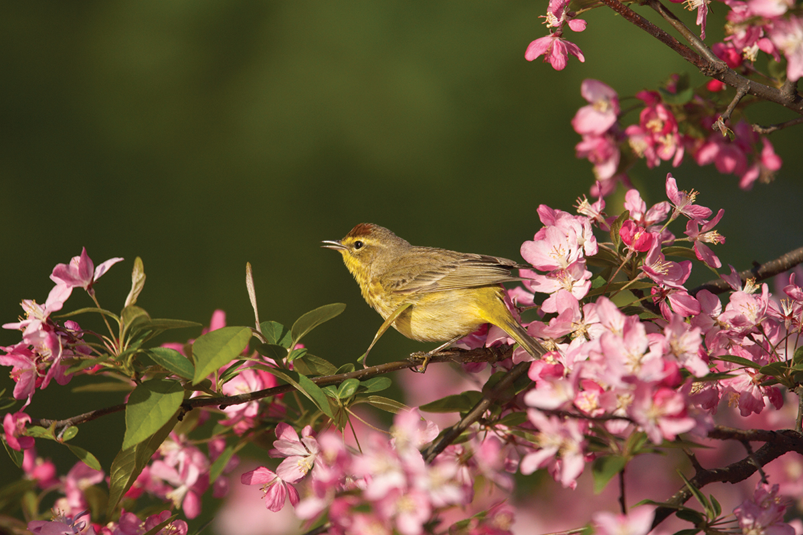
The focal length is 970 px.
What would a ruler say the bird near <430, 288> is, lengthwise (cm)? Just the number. 11.8
